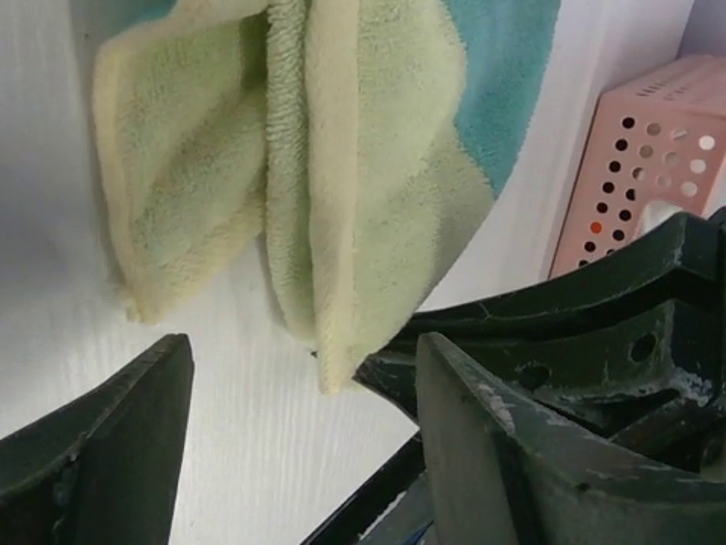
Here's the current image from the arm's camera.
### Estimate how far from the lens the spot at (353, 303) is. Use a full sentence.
The spot at (353, 303) lies at roughly 190 millimeters from the camera.

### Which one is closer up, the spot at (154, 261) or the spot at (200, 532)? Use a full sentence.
Of the spot at (154, 261) and the spot at (200, 532), nearest the camera position is the spot at (154, 261).

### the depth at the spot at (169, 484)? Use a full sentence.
The spot at (169, 484) lies at roughly 123 millimeters from the camera.

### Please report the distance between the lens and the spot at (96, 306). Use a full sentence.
The z-distance from the camera to the spot at (96, 306) is 147 millimeters.

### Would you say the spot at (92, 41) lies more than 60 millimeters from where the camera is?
Yep

